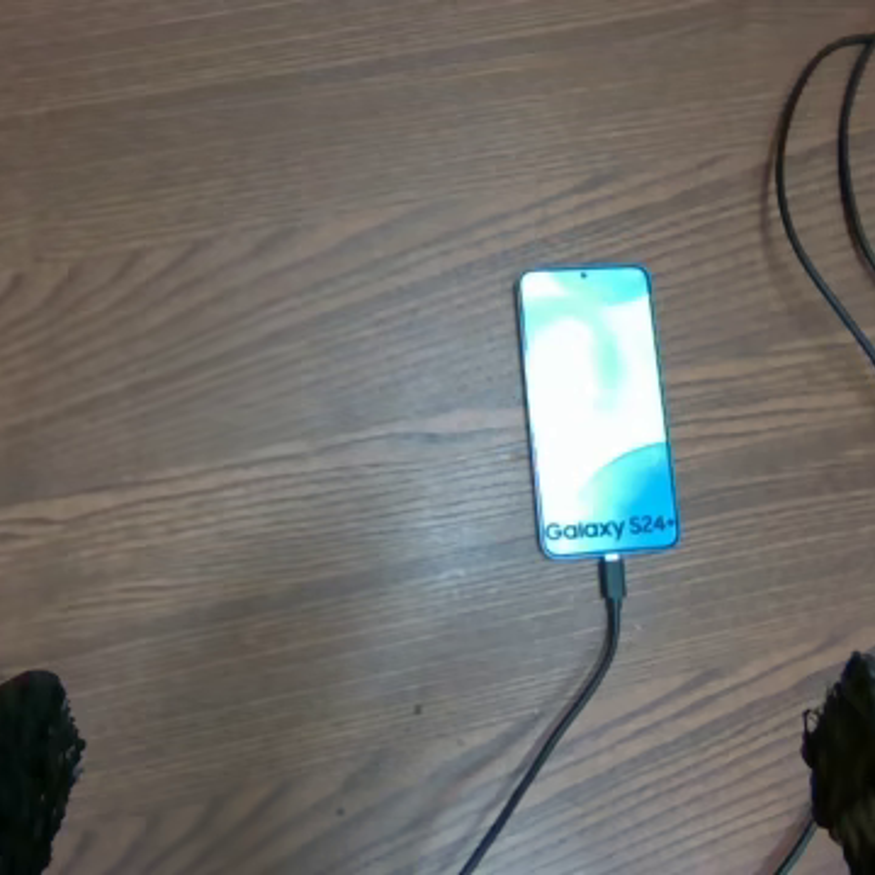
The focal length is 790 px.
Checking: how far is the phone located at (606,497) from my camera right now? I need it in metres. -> 0.420
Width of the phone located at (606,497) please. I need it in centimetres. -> 7.3
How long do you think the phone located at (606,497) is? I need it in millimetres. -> 157
